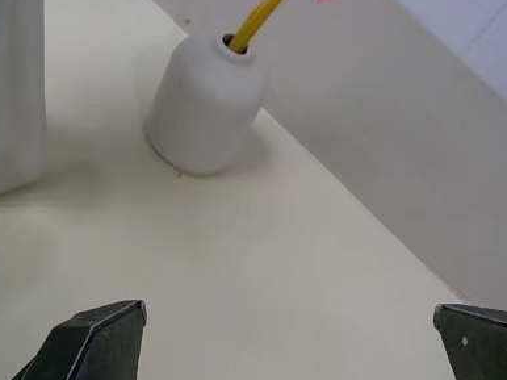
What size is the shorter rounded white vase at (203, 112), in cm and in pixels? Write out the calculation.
Physical size ≈ 9.5 cm
Edges: (181, 169), (229, 49)
Apparent size = √((229 − 181)² + (169 − 49)²) = 129 px
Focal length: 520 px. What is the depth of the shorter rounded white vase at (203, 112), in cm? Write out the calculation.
Distance from the camera = focal length × physical size ÷ apparent size = 520 × 9.5 ÷ 129 = 38.3 cm
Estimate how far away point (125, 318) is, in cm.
9.0
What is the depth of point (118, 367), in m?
0.085
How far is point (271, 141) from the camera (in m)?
0.505
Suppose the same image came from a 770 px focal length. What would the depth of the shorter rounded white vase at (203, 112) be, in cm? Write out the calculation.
Distance from the camera = focal length × physical size ÷ apparent size = 770 × 9.5 ÷ 129 = 56.7 cm
